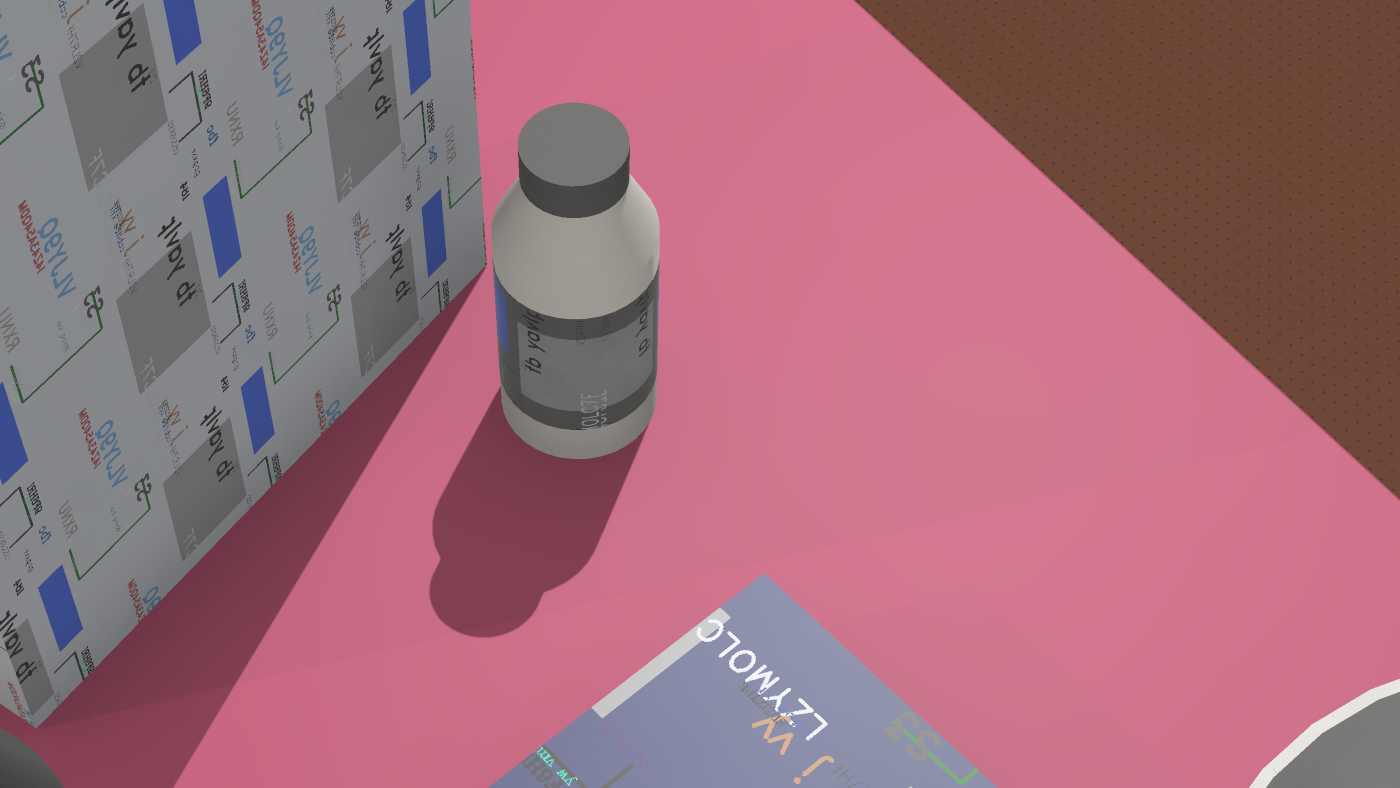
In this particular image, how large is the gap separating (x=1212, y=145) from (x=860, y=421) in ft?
3.912

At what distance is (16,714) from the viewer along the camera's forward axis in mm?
704

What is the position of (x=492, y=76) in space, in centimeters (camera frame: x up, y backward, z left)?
(10.6, -85.2, 6.9)

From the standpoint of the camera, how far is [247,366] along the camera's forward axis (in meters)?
0.704

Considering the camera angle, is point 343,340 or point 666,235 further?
point 666,235

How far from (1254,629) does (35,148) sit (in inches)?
14.48

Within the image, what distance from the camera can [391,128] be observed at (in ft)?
2.321

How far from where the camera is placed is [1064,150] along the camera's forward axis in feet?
6.213

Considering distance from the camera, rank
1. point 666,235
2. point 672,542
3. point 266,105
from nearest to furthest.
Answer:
point 266,105 → point 672,542 → point 666,235

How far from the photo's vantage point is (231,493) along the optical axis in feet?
2.402

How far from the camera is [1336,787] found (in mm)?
618

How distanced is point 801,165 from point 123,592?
26.4 cm

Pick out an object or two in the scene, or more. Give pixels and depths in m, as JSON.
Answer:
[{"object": "bottle", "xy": [576, 287], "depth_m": 0.697}]

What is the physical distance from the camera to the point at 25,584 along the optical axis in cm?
66.0

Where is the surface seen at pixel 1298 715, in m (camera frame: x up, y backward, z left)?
(-0.090, -0.716, -0.168)

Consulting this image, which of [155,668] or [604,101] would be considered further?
[604,101]

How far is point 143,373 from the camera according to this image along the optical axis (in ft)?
2.161

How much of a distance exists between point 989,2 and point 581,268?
4.402 feet
